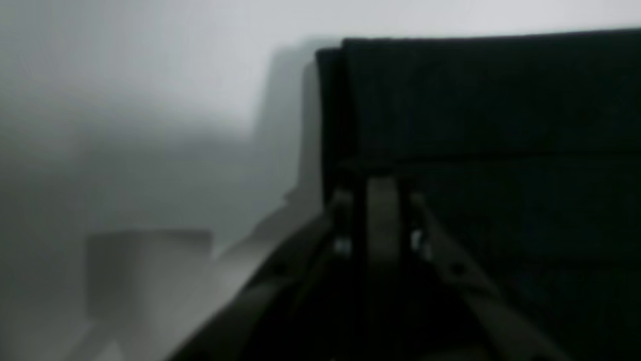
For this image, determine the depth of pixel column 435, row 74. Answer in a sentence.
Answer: Pixel column 435, row 74 has a depth from the camera of 14.7 cm.
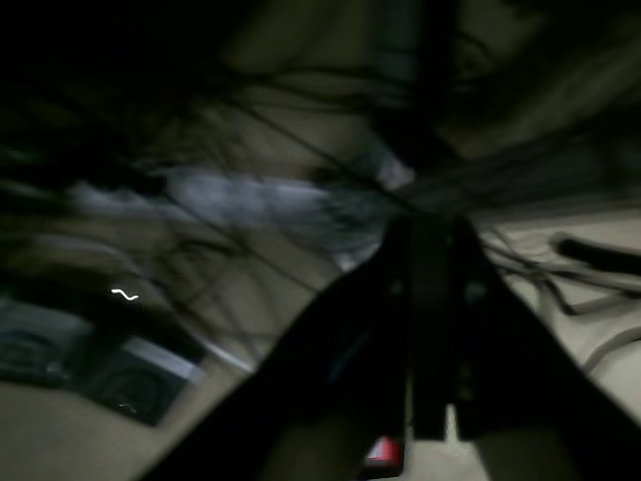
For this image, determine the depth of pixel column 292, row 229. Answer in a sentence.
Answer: Pixel column 292, row 229 has a depth from the camera of 73.1 cm.
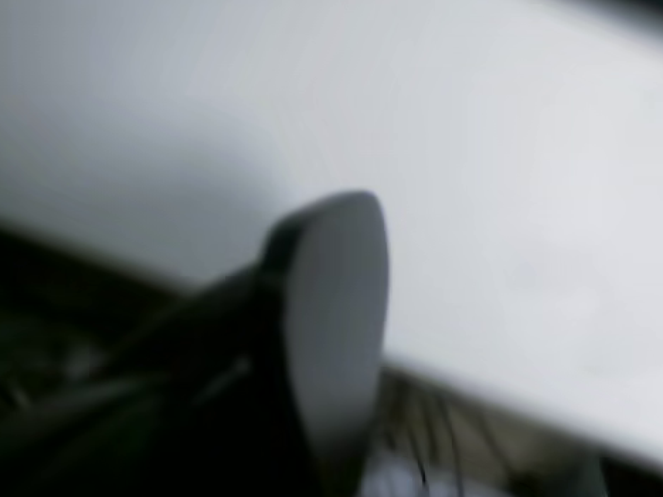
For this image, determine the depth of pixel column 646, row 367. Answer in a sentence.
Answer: Pixel column 646, row 367 has a depth from the camera of 19.7 cm.
